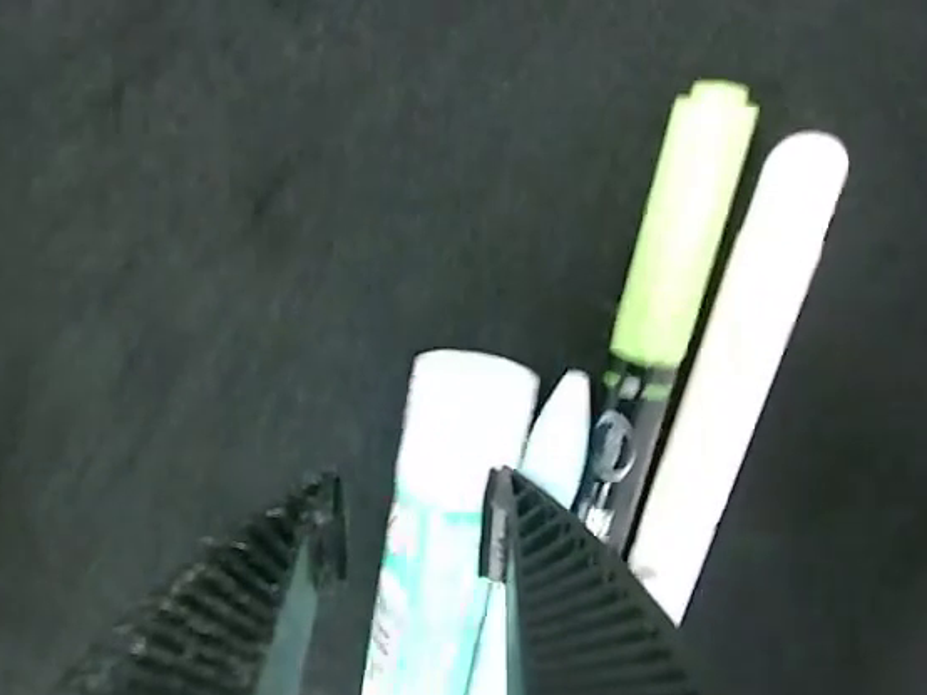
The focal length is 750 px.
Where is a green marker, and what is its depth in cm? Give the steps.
Position in the image: (683, 220)
Edge pixels: (622, 301), (695, 323)
Size in pixels = sqrt((695 - 622)^2 + (323 - 301)^2) = 76 px
Physical size ≈ 1.2 cm
Distance from the camera = focal length * physical size / size in pixels = 750 * 1.2 / 76 = 11.8 cm
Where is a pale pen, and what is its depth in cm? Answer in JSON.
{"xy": [561, 427], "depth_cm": 12.5}
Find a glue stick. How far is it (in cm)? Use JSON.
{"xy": [427, 586], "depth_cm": 12.7}
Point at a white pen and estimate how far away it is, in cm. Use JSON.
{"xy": [742, 335], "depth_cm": 11.7}
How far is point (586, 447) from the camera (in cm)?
12.8
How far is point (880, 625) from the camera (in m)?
0.144
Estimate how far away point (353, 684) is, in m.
0.152
